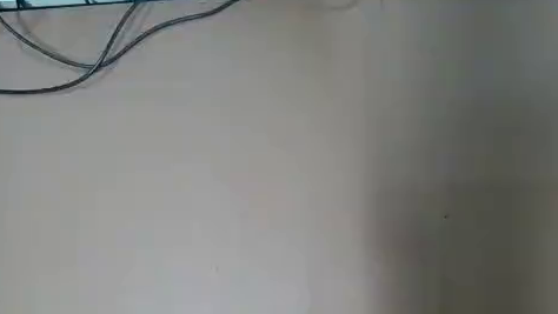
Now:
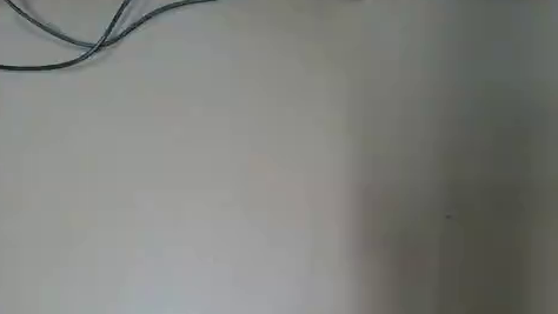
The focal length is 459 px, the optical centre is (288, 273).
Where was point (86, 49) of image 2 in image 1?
[85, 71]
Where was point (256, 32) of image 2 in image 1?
[248, 45]
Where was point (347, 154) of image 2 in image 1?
[343, 160]
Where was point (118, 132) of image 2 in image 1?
[118, 148]
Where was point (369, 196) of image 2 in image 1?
[366, 201]
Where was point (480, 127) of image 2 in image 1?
[475, 127]
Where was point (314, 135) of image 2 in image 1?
[310, 143]
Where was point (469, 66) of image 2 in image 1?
[460, 67]
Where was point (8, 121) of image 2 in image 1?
[13, 143]
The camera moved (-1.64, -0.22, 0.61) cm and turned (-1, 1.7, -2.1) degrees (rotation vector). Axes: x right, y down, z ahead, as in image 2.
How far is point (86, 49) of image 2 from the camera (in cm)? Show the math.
Same point in image 1: (85, 71)
Lens distortion: small
Corrected for the turn = (85, 71) rotated by (1, -1.7, 2.1) degrees = (75, 51)
Parallax in x = 75 - 86 = -11 px
Pixels from centre = 75 - 288 = -213 px
Depth = (focal length * move right - pixels from centre * move ahead) / parallax = (459 * (-1.64) - (-213) * 0.61) / (-11) = (-752.76 - (-129.93)) / (-11) = -622.83 / (-11) = 56.6 cm
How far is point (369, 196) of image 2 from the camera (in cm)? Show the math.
Same point in image 1: (366, 201)
Lens distortion: small
Corrected for the turn = (366, 201) rotated by (1, -1.7, 2.1) degrees = (355, 196)
Parallax in x = 355 - 369 = -14 px
Pixels from centre = 355 - 288 = 67 px
Depth = (focal length * move right - pixels from centre * move ahead) / parallax = (459 * (-1.64) - 67 * 0.61) / (-14) = (-752.76 - 40.87) / (-14) = -793.63 / (-14) = 56.7 cm
